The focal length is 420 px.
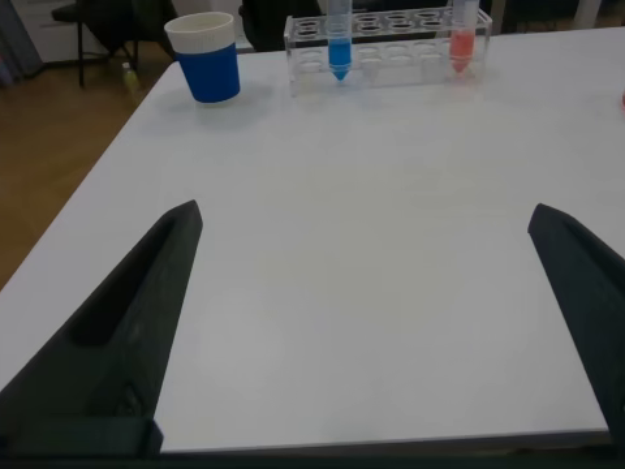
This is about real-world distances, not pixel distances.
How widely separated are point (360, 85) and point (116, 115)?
81.77 inches

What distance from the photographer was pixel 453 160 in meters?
0.39

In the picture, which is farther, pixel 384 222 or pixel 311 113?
pixel 311 113

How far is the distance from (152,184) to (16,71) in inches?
121.45

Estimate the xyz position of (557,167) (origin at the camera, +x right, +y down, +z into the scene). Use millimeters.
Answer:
(222, -61, 367)

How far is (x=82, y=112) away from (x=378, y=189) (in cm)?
241.1

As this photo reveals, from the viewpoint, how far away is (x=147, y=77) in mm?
2614

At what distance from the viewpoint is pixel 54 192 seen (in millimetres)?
1747

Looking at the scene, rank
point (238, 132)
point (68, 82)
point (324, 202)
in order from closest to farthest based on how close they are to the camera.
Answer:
point (324, 202)
point (238, 132)
point (68, 82)

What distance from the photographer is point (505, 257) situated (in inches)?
11.60

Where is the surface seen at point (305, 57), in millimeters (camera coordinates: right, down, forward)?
(-10, -256, 608)

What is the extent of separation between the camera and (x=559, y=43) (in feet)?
1.88

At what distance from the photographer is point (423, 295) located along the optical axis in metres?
0.28

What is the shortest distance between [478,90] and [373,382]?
0.40 m

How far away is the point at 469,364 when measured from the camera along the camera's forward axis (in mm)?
237

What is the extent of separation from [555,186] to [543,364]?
0.18 metres

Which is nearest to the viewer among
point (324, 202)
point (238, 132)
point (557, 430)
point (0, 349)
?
point (557, 430)

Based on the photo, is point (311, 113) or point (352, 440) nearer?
point (352, 440)

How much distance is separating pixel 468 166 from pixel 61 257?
0.35 meters

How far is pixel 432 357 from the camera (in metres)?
0.24

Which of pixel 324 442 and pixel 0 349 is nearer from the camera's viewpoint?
pixel 324 442

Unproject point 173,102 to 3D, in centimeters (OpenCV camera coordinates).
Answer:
(-17.3, -16.6, 53.5)

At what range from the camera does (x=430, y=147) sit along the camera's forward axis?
408mm
